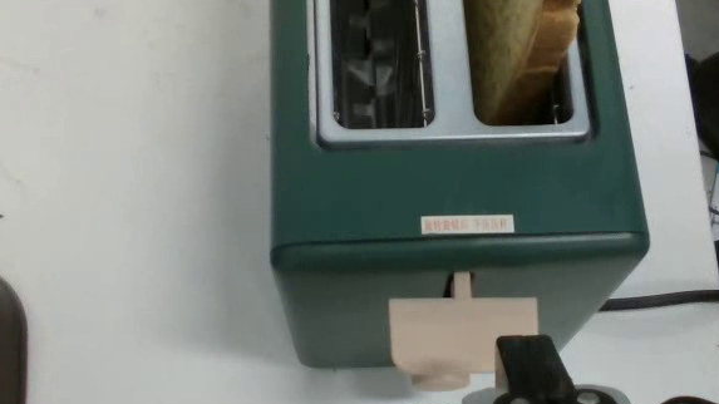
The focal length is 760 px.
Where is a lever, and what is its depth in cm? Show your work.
Location: (458, 335)
Endpoints: (389, 330), (537, 318)
Apparent size = √((537 − 389)² + (330 − 318)²) = 148 px
True size ≈ 5.0 cm
Depth = focal length × true size / apparent size = 760 × 5.0 / 148 = 25.7 cm
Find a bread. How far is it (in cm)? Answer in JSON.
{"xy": [521, 53], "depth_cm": 26.9}
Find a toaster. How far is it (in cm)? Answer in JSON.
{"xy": [458, 260], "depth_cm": 24.6}
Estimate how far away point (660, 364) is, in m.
0.399
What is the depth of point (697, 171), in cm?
43.6
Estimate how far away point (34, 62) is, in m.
0.437
